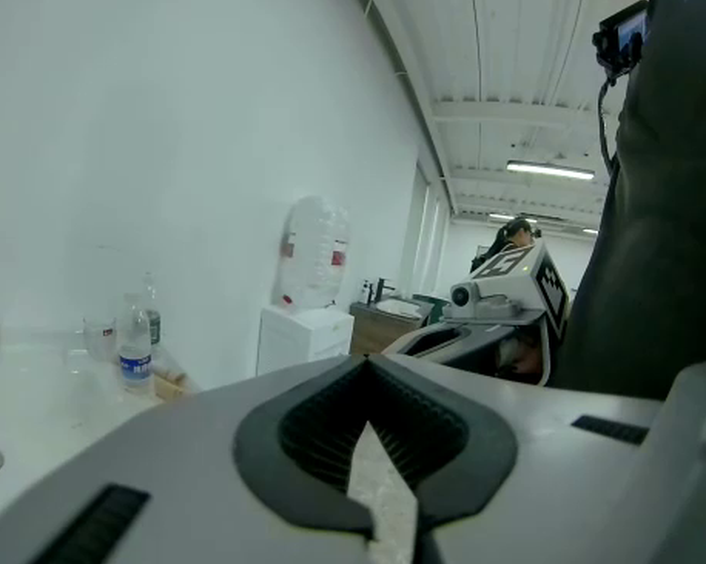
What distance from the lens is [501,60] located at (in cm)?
122.9

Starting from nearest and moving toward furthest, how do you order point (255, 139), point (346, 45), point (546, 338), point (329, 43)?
point (546, 338), point (255, 139), point (329, 43), point (346, 45)

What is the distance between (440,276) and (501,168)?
238.4cm

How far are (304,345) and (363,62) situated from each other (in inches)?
66.90

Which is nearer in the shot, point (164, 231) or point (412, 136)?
point (164, 231)

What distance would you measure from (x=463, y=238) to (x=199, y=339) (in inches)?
182.41

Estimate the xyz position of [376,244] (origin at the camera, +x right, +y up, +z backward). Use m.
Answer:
(0.197, 0.310, -1.884)

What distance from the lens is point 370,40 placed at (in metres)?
1.095

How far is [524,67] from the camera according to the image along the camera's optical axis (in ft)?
3.920

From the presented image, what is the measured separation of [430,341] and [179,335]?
0.796 metres

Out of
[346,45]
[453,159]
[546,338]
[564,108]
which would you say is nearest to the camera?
[546,338]

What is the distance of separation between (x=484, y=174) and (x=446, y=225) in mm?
1285

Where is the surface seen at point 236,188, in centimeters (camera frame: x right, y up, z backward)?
(-41.2, 31.4, -72.1)

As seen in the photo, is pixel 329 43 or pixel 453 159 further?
pixel 453 159

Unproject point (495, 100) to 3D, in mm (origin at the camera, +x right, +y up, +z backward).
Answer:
(1560, 1919, -1780)

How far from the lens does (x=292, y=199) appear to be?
3.151 ft

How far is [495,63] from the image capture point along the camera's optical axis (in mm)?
1292

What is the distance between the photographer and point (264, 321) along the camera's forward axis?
3.158 ft

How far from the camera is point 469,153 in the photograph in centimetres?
306.7

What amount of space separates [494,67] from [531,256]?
2489mm

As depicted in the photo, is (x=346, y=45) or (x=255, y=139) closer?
(x=255, y=139)

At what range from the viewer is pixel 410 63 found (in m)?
1.408

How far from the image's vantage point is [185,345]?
69.0 centimetres
